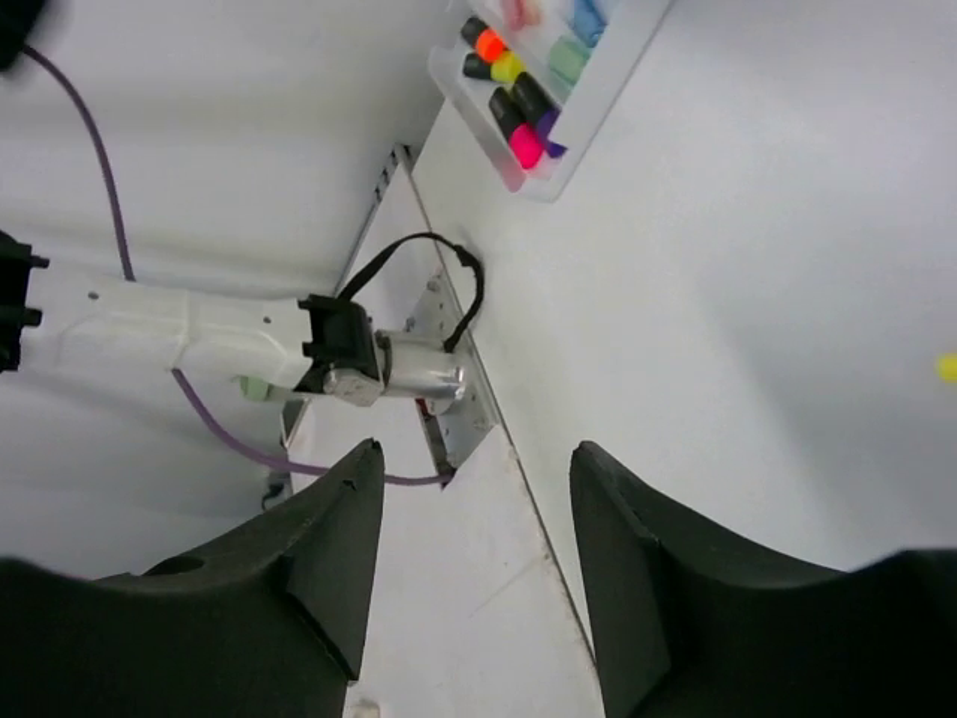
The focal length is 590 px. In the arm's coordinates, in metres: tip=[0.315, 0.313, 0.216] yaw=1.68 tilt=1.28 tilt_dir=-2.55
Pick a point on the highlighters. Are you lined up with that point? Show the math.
Highlighters: at (533, 99)
Going straight down, the gripper lands at: (889, 453)
Offset right in the picture ≈ -0.232 m
Offset up in the picture ≈ 0.302 m
Picture right, in the arm's axes = (cos(yaw), sin(yaw)) = (cos(1.68), sin(1.68)) = (-0.109, 0.994)
Picture up, in the arm's axes = (-sin(yaw), cos(yaw)) = (-0.994, -0.109)
Move = offset right × picture right + offset up × picture up = -0.232 × (-0.109, 0.994) + 0.302 × (-0.994, -0.109) = (-0.275, -0.264) m
Goal = tip + move = (0.315, 0.313) + (-0.275, -0.264) = (0.040, 0.049) m
Distance to move = √((-0.275)² + (-0.264)²) = 0.381 m
Lined up (within 0.02 m)? 0.381 ≥ 0.02, so no
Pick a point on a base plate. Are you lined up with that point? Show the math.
Base plate: at (453, 401)
Going straight down, the gripper lands at: (889, 453)
Offset right in the picture ≈ -0.384 m
Offset up in the picture ≈ 0.058 m
Picture right, in the arm's axes = (cos(yaw), sin(yaw)) = (cos(1.68), sin(1.68)) = (-0.109, 0.994)
Picture up, in the arm's axes = (-sin(yaw), cos(yaw)) = (-0.994, -0.109)
Move = offset right × picture right + offset up × picture up = -0.384 × (-0.109, 0.994) + 0.058 × (-0.994, -0.109) = (-0.016, -0.388) m
Goal = tip + move = (0.315, 0.313) + (-0.016, -0.388) = (0.299, -0.075) m
Distance to move = √((-0.016)² + (-0.388)²) = 0.388 m
Lined up (within 0.02 m)? 0.388 ≥ 0.02, so no
